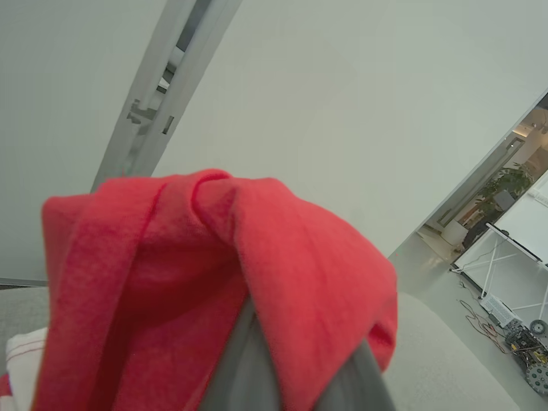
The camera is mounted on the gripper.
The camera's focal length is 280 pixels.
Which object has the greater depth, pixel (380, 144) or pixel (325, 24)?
pixel (380, 144)
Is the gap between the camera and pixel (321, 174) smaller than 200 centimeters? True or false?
true
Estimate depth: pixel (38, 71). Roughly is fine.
38 centimeters
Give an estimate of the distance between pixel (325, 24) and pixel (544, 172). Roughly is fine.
388 centimeters
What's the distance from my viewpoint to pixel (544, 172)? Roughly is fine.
295 centimeters
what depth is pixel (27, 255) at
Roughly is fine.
53 centimeters
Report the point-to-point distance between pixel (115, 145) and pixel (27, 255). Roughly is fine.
28 centimeters
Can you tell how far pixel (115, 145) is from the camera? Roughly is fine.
48 centimeters
